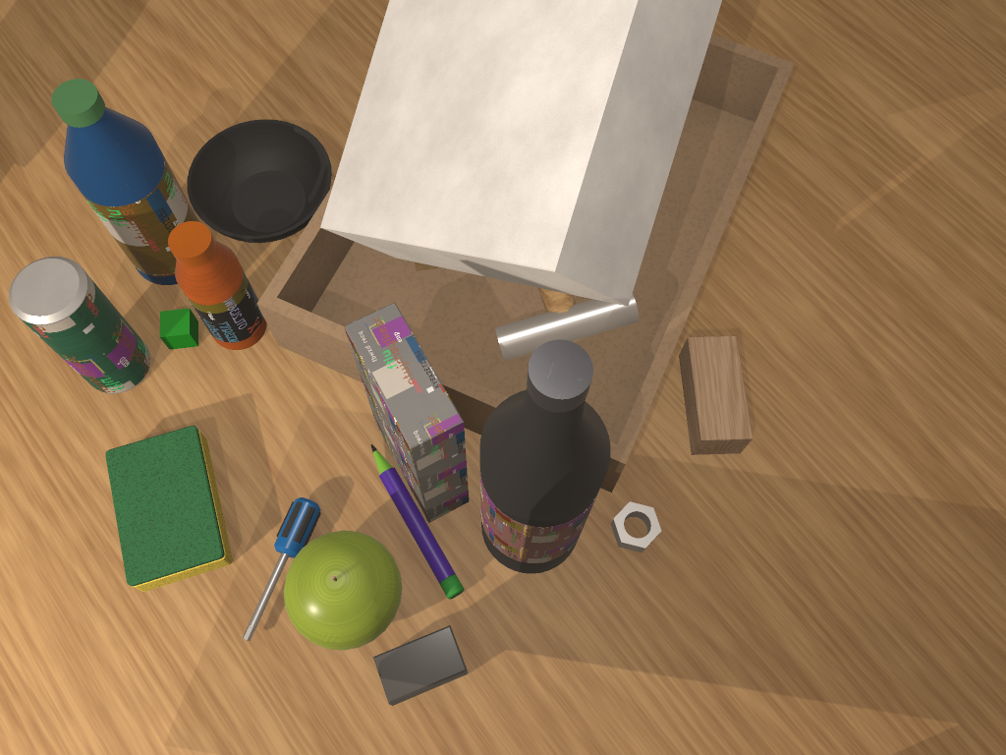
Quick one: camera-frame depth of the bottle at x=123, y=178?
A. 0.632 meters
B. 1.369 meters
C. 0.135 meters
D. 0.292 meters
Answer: A.
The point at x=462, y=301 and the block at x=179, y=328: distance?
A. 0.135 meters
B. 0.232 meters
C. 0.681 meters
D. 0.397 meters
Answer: B.
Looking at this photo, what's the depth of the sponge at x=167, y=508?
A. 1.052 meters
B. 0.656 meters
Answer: B.
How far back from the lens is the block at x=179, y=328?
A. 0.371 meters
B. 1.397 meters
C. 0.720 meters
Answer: C.
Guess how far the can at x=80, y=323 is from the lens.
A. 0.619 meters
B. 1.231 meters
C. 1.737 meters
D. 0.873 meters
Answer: A.
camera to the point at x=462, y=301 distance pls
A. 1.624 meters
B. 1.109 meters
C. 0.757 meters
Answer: C.
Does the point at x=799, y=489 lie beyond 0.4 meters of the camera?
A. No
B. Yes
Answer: B.
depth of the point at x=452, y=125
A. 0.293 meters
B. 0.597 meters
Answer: B.
